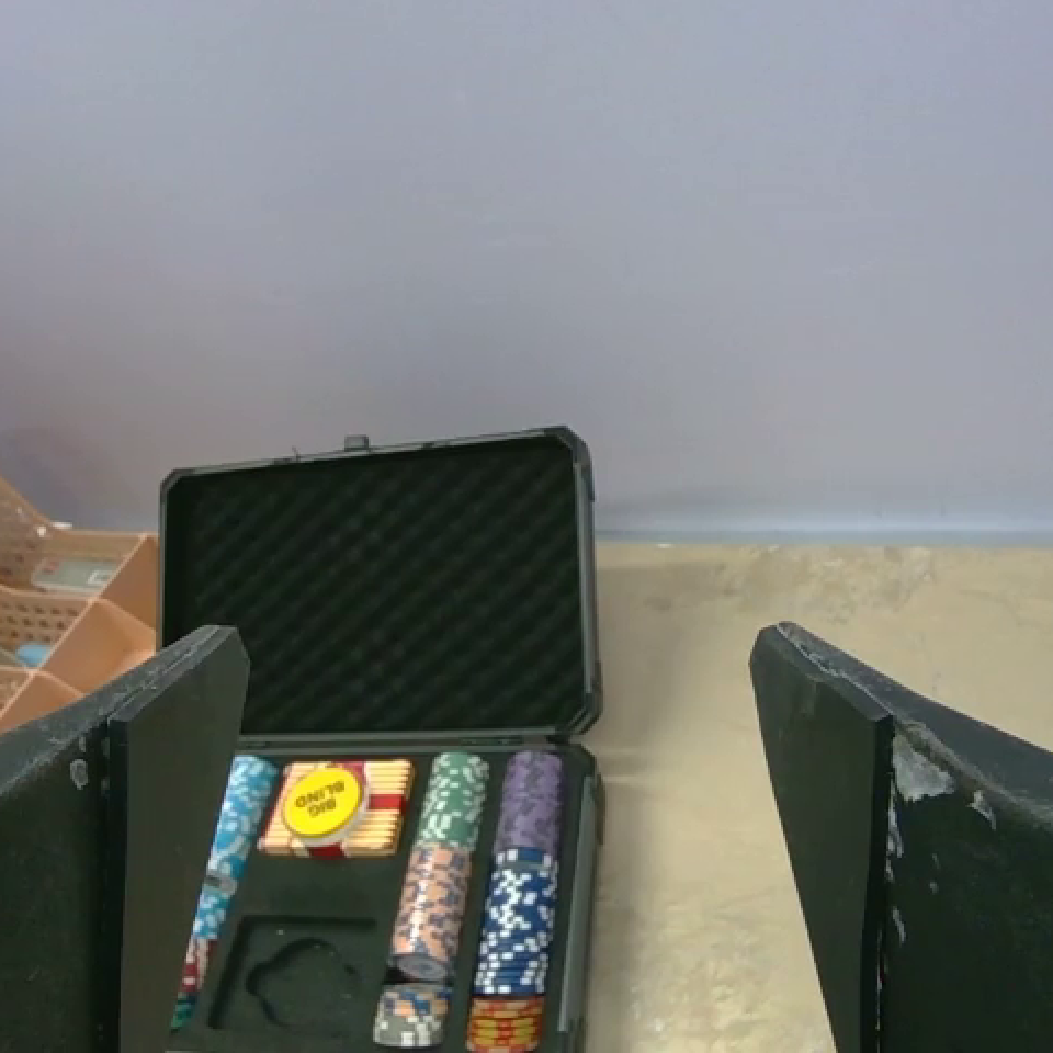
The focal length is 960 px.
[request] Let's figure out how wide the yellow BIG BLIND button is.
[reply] ~5.3 centimeters
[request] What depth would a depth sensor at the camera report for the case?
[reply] ~69.7 centimeters
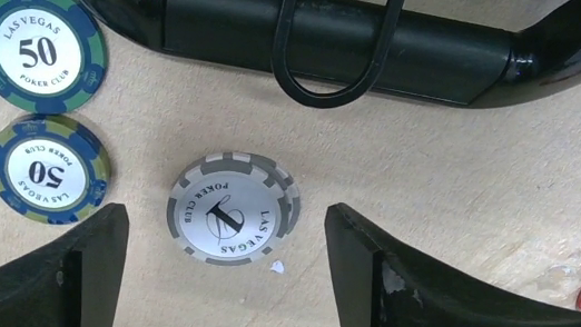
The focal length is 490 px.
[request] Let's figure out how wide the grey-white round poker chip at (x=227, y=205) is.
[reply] ~4.1 centimeters
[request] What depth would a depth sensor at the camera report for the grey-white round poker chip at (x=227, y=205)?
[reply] ~15.8 centimeters
